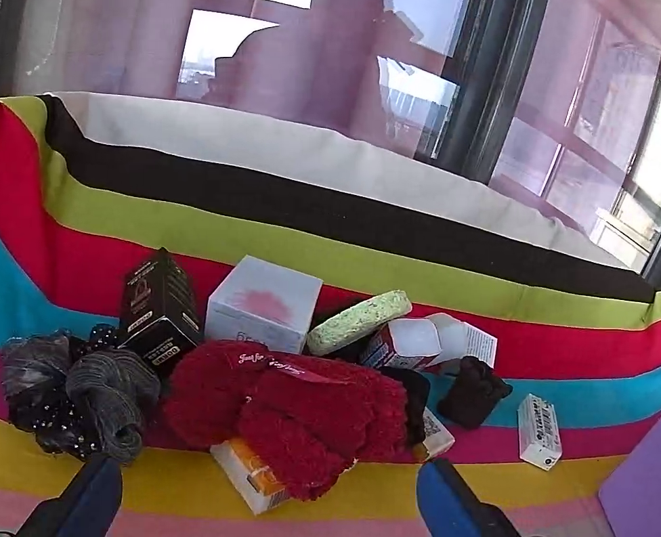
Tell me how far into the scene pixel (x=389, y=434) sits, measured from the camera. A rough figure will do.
Roughly 201 millimetres
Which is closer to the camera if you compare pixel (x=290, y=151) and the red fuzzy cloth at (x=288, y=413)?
The red fuzzy cloth at (x=288, y=413)
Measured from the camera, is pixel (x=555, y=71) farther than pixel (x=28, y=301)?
Yes
